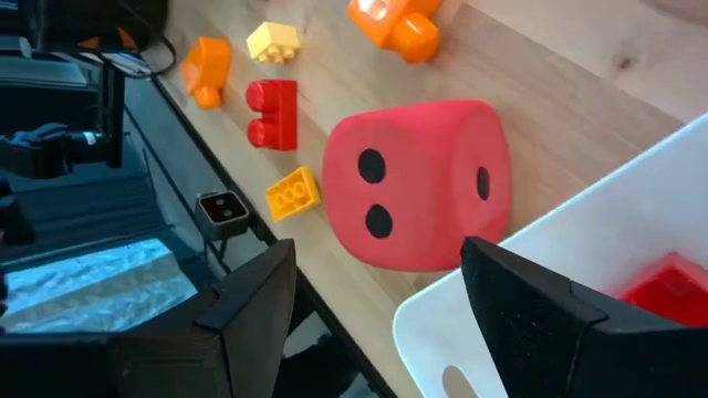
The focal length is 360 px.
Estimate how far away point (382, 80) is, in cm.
26.1
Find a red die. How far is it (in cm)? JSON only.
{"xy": [416, 175], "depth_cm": 16.1}
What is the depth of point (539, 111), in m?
0.19
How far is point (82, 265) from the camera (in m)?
2.39
